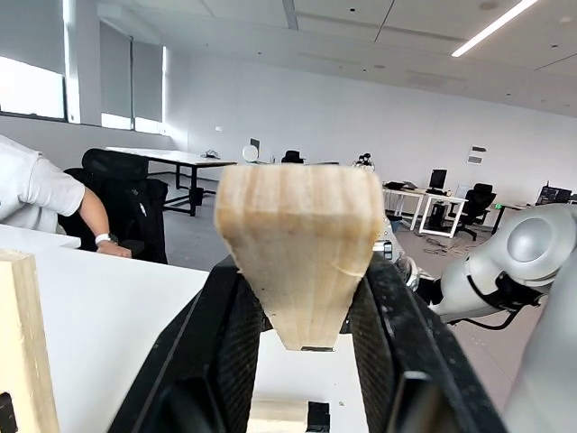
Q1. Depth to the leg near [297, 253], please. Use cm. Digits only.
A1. 6.1

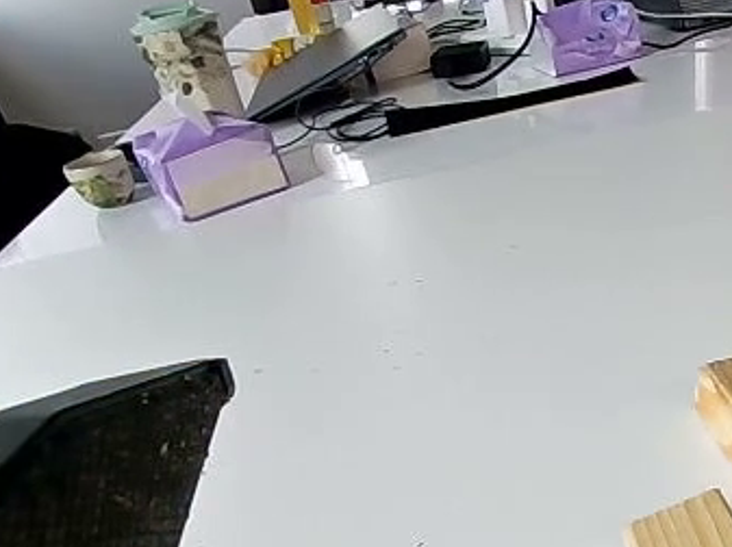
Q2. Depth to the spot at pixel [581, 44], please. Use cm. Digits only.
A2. 80.8

